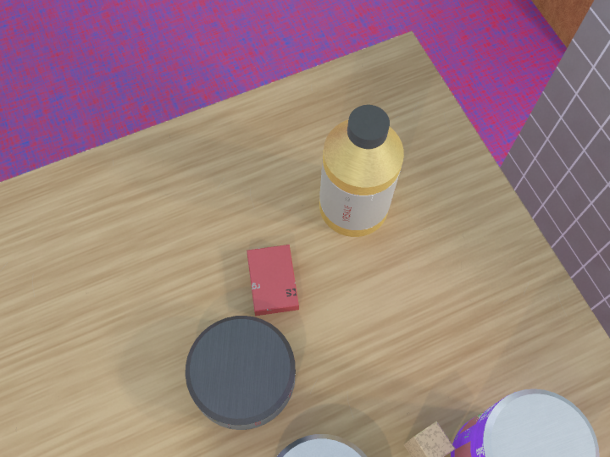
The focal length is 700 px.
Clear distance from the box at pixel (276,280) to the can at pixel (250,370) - 0.9 cm
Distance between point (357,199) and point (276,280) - 10.0 cm
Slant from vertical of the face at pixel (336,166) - 34°
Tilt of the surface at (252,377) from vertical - 90°
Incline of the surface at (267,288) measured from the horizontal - 0°
